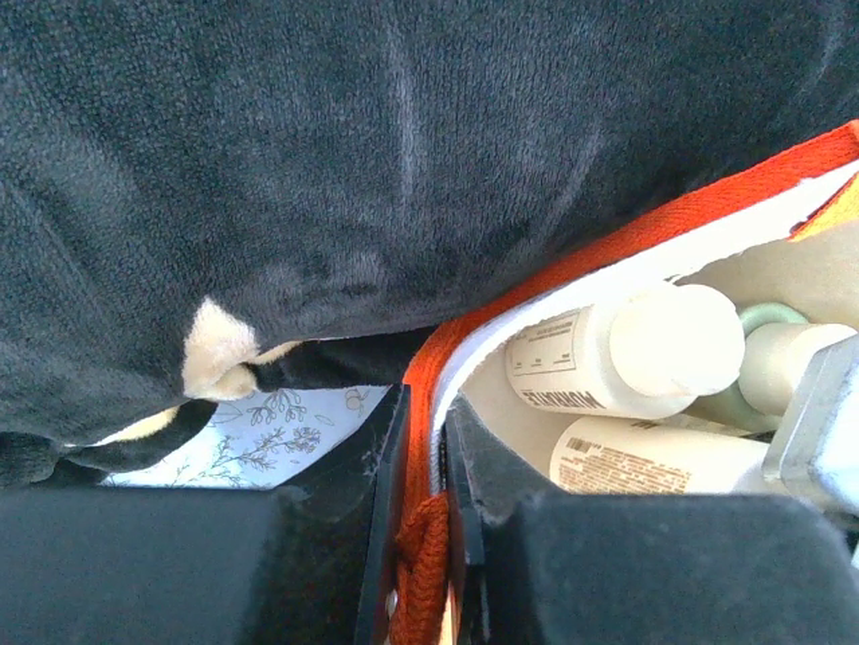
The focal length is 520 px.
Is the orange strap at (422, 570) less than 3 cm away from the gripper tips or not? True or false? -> False.
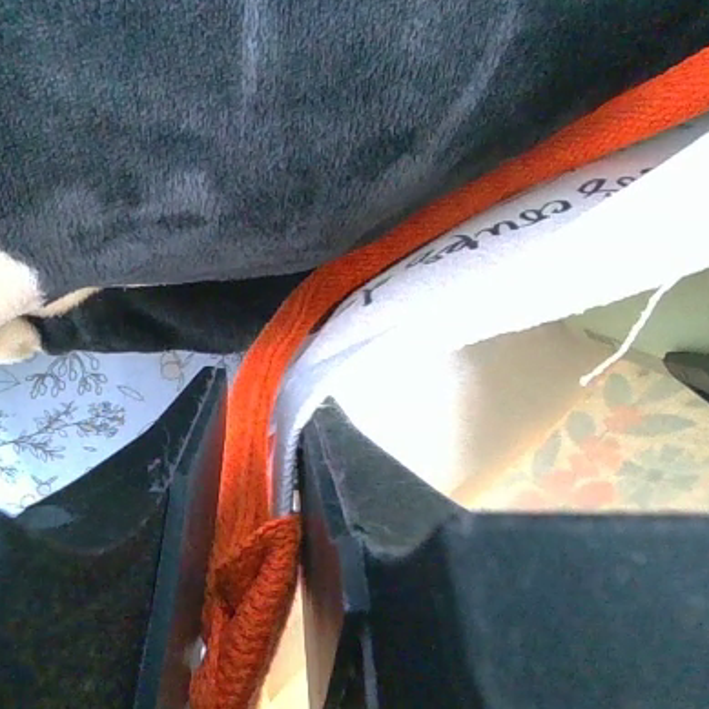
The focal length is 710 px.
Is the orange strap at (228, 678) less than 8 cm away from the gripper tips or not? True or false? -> True.
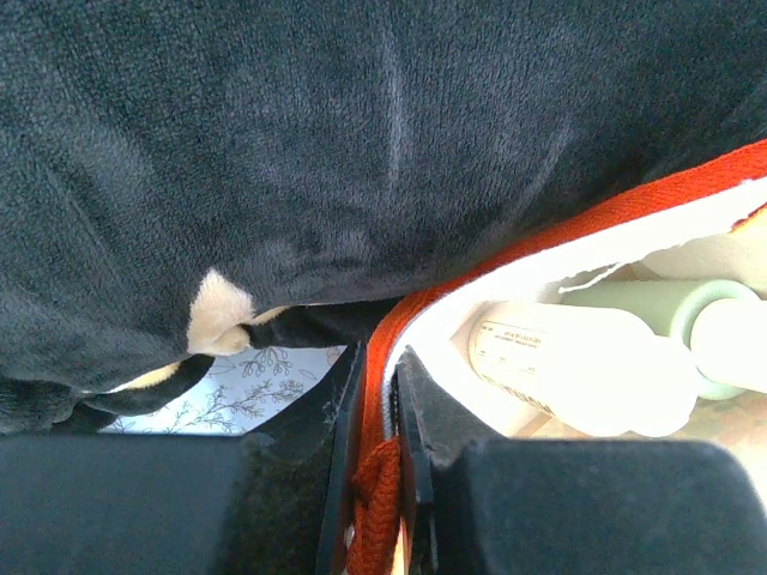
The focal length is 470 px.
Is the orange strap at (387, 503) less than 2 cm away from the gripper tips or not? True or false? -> False.
